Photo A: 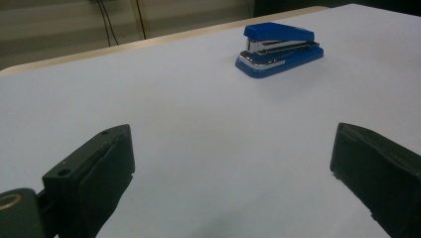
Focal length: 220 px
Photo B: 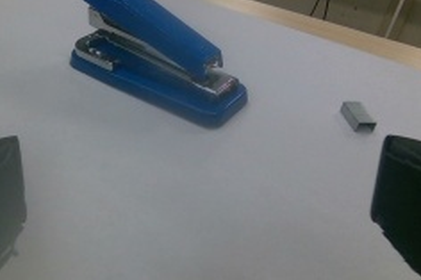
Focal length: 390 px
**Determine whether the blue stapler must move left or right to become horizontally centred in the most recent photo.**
right

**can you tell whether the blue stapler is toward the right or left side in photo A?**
right

